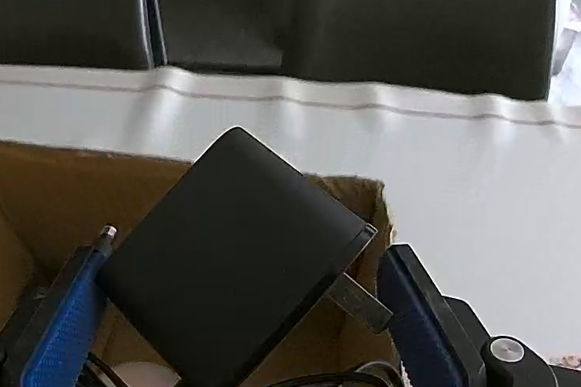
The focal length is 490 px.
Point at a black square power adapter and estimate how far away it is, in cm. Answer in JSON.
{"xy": [245, 244], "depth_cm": 10.0}
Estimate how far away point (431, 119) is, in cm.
47.0
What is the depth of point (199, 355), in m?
0.093
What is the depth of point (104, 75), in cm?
54.4
